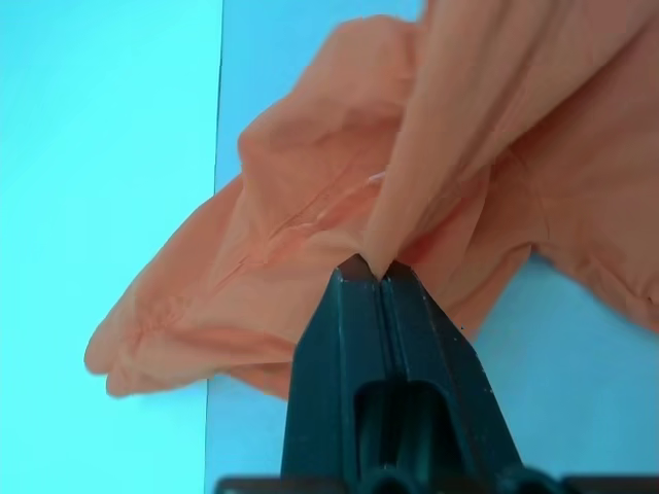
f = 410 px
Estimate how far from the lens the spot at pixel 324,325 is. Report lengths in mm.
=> The depth is 72 millimetres.
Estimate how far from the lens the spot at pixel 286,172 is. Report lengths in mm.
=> The depth is 147 millimetres.
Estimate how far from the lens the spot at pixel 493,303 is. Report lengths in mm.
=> The depth is 178 millimetres.
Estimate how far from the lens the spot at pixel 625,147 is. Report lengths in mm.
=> The depth is 173 millimetres.
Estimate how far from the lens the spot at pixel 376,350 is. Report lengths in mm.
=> The depth is 65 millimetres.
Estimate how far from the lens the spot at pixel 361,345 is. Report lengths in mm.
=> The depth is 66 millimetres.
